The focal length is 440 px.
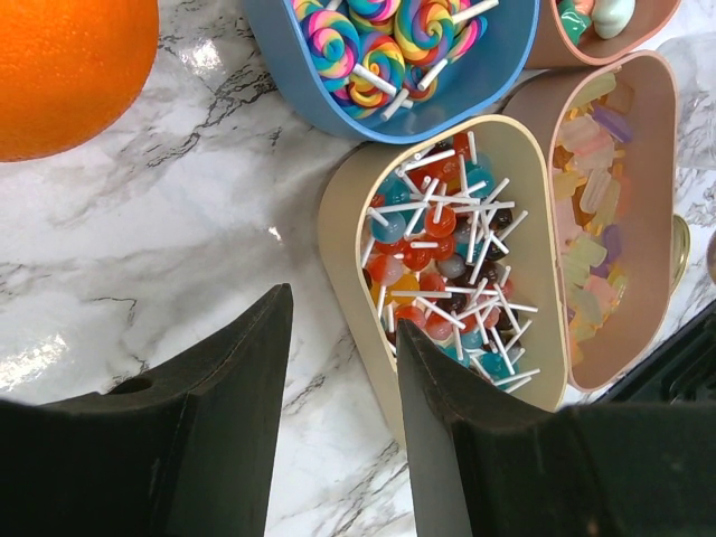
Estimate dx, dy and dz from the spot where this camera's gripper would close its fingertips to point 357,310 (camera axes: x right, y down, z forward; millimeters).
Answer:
(5, -4, 33)

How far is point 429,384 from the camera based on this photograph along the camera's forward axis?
8.8 cm

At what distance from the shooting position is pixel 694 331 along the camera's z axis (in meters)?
0.427

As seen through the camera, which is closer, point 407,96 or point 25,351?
point 25,351

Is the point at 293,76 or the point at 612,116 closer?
the point at 293,76

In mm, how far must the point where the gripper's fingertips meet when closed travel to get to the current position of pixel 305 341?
64

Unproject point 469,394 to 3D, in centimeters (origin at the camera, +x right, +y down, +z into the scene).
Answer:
(2.0, 2.3, 8.2)

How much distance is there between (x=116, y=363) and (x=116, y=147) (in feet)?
0.267

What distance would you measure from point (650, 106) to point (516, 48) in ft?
0.396

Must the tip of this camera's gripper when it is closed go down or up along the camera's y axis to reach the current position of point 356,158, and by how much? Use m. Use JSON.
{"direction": "up", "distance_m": 0.065}

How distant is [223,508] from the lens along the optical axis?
7.5 centimetres

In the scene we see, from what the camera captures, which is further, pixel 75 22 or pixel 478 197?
pixel 478 197

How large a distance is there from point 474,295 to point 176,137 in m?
0.152

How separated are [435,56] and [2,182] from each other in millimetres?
158

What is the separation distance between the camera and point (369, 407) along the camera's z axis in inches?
9.51

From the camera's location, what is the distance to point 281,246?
0.189m

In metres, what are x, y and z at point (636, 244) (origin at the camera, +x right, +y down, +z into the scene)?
(0.181, -0.019, 0.285)

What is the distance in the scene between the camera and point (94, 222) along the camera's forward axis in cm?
15.2

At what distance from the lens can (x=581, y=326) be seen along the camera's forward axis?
0.293 m

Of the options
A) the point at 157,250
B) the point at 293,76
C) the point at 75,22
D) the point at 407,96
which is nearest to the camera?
the point at 75,22

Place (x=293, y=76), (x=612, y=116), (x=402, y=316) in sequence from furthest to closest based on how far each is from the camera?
(x=612, y=116) > (x=402, y=316) > (x=293, y=76)

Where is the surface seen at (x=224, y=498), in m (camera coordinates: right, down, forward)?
(-0.024, 0.039, 0.075)

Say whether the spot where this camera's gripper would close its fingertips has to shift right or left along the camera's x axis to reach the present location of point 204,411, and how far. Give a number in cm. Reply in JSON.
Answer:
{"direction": "left", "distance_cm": 1.9}

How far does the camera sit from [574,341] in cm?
29.2

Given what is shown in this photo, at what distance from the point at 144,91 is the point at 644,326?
1.049 ft

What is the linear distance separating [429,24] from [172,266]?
0.135m

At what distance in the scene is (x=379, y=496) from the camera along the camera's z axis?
0.267 metres
